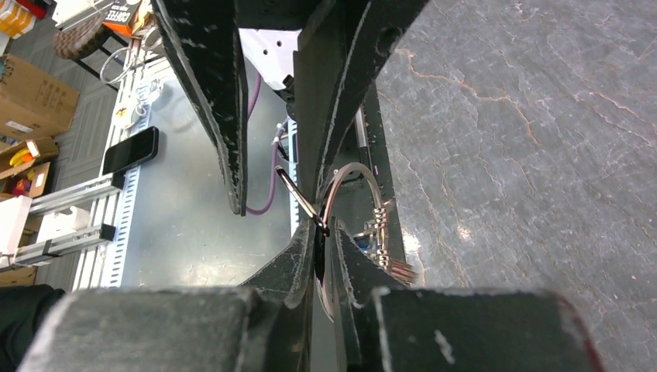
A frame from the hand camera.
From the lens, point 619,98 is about 392 millimeters away.
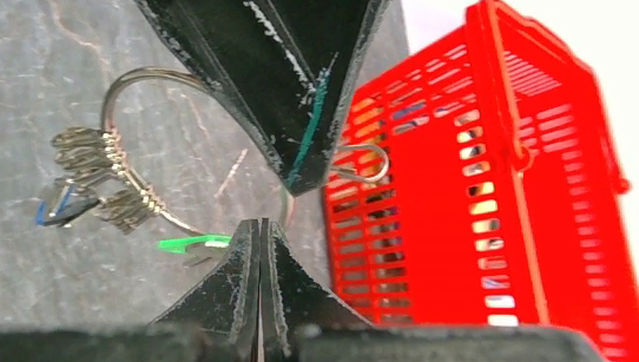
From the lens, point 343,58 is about 137 millimeters away.
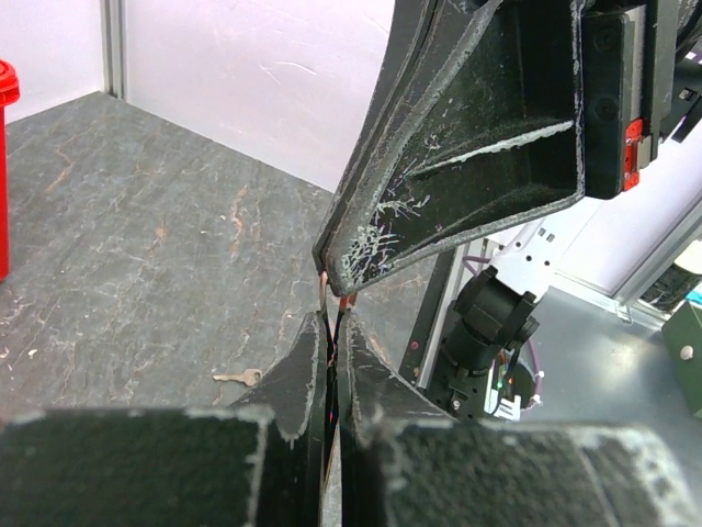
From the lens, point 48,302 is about 514 millimeters away.
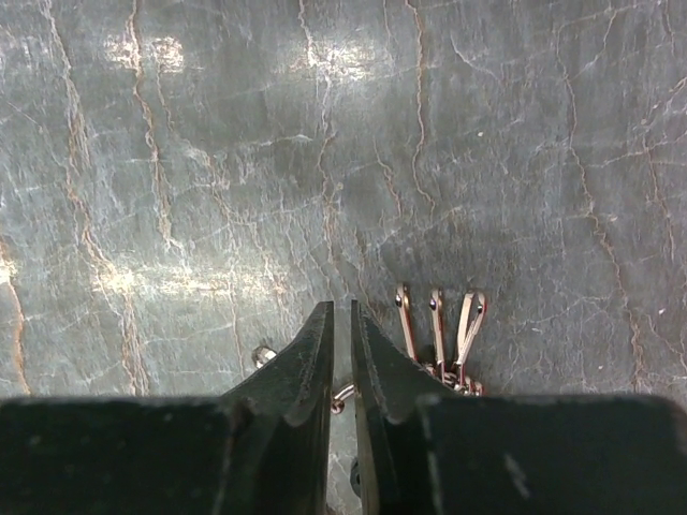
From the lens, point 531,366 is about 169 millimeters away.
